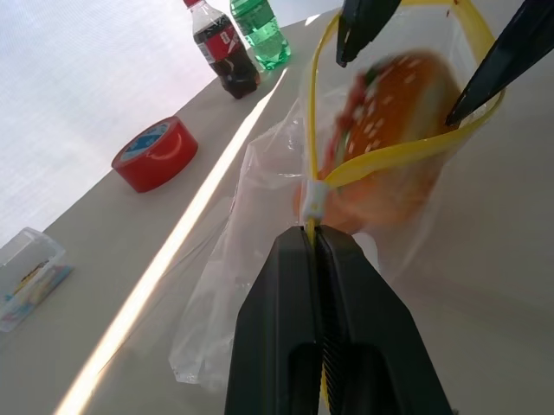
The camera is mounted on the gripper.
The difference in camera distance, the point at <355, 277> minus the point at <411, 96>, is -0.076 m.
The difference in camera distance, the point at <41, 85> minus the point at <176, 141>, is 0.209 m.
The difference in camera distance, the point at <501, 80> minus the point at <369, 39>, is -0.034 m.
